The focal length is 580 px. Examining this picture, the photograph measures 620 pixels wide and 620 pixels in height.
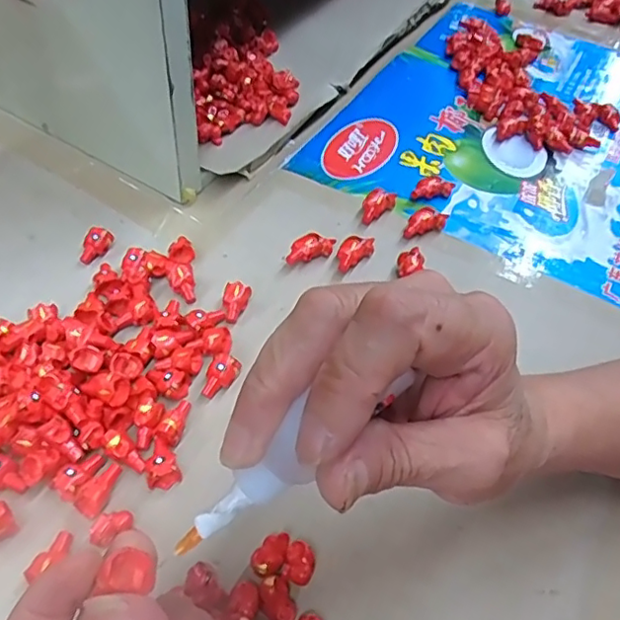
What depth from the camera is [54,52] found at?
16.22 inches

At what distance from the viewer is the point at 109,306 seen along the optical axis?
1.183 feet

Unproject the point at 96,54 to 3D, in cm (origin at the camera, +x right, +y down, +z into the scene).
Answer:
(-14.4, -17.2, 38.7)

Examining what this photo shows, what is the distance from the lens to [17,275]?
38.3cm

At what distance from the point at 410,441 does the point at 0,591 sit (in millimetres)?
212

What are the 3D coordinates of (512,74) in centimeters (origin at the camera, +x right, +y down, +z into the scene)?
(19.8, -22.9, 56.1)

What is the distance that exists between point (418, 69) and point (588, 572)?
1.592 feet

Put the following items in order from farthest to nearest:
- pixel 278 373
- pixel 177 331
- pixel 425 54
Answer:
1. pixel 425 54
2. pixel 177 331
3. pixel 278 373

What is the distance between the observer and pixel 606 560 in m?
0.296

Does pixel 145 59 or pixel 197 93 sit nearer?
pixel 145 59

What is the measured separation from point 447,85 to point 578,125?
0.129 meters

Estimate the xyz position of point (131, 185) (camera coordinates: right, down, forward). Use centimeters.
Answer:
(-13.9, -9.8, 45.0)

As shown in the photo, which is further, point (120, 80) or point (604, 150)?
point (604, 150)

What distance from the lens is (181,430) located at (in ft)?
0.996

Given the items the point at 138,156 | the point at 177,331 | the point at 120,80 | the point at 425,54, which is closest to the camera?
the point at 177,331

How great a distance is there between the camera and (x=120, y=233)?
0.412 meters

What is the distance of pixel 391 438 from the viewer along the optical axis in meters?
0.169

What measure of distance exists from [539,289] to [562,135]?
184 mm

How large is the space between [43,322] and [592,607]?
1.090ft

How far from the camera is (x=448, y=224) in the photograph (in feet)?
1.429

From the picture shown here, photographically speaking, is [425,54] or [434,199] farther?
[425,54]

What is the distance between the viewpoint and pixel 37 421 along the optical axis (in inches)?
11.58

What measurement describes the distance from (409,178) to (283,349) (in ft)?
1.128
